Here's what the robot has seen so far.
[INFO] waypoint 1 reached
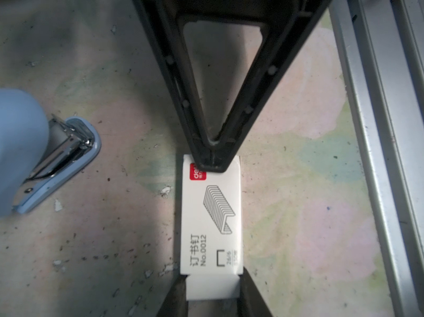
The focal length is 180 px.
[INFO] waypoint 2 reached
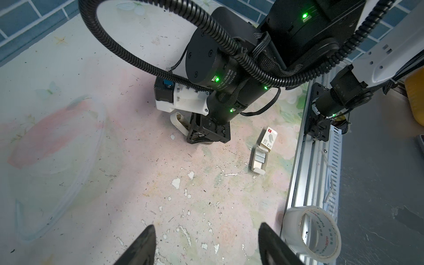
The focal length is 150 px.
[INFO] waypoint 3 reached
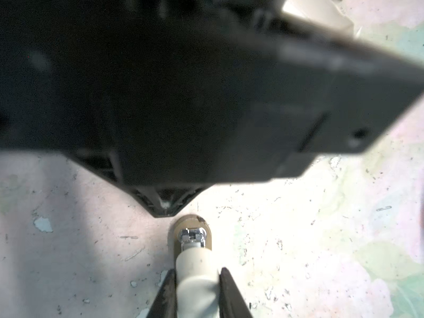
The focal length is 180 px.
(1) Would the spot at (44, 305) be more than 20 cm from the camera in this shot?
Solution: No
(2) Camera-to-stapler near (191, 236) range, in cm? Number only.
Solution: 10.5
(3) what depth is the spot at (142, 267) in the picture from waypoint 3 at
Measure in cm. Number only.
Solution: 12.2
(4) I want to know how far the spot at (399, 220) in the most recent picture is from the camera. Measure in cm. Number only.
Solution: 15.6
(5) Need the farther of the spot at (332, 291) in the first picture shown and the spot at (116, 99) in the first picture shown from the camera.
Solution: spot at (116, 99) in the first picture shown
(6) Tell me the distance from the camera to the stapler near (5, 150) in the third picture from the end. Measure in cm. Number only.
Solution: 7.0
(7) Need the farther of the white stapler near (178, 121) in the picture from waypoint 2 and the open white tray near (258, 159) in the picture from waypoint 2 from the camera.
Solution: open white tray
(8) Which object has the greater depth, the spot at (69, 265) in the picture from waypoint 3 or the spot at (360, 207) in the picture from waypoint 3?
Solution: spot at (360, 207) in the picture from waypoint 3
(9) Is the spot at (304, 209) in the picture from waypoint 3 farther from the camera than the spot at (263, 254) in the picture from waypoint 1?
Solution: Yes
